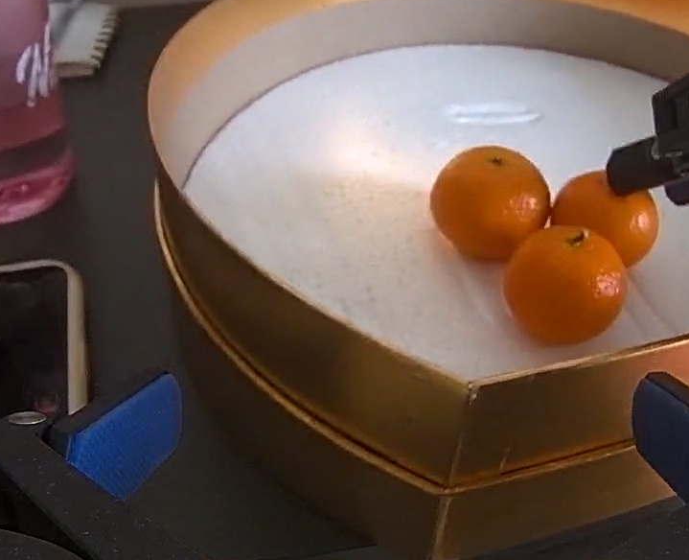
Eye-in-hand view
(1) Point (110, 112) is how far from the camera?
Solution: Roughly 15.8 in
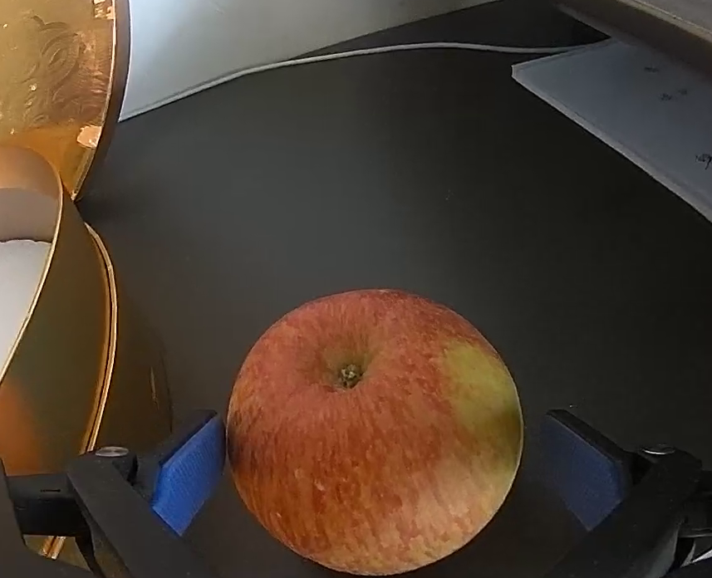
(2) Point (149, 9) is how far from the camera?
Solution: Roughly 17.0 in
